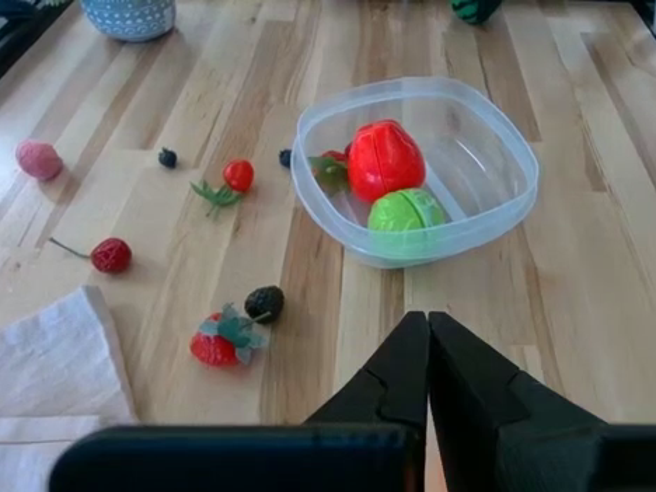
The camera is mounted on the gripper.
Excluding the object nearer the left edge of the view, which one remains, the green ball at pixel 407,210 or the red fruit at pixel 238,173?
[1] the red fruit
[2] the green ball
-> 2
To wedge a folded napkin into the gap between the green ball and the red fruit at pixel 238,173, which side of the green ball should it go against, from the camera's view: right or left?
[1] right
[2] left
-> 2
